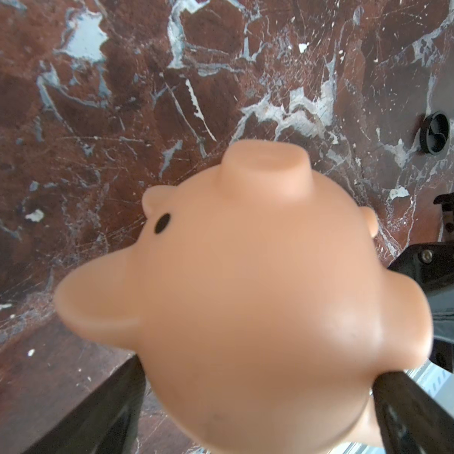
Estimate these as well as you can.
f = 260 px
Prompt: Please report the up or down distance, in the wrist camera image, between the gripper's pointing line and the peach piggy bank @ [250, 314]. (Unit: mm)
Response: 39 millimeters up

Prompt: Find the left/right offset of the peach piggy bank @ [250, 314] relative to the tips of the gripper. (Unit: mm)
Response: 2 millimeters left

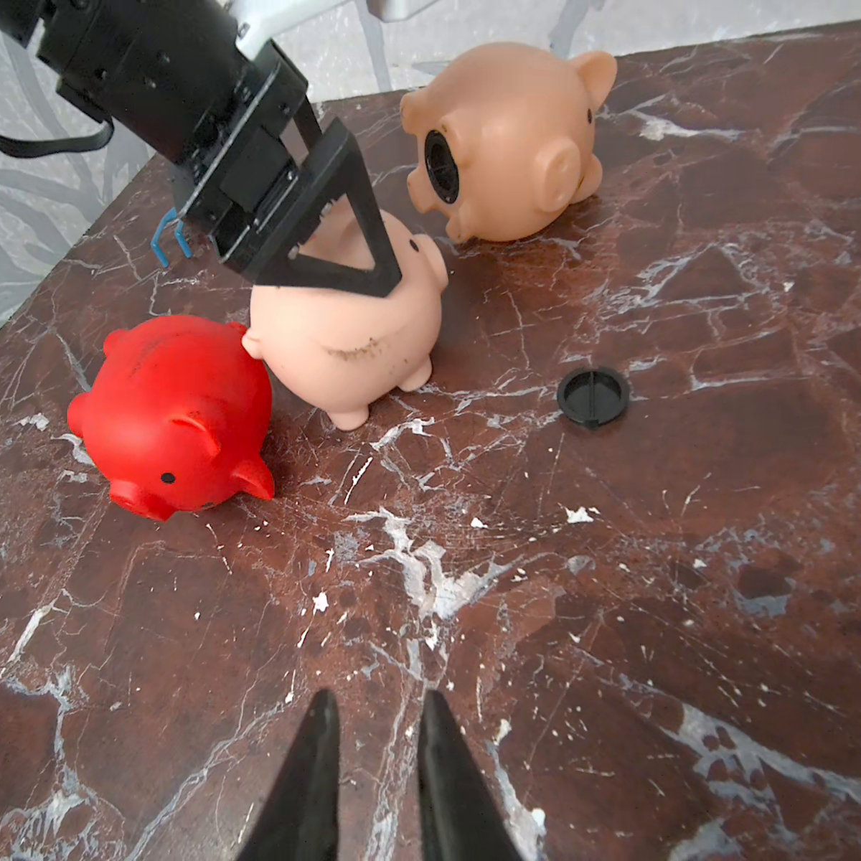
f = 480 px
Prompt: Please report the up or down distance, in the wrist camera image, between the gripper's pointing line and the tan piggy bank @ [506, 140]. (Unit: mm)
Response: 105 millimeters up

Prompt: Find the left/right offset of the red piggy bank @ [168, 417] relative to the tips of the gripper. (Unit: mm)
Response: 112 millimeters left

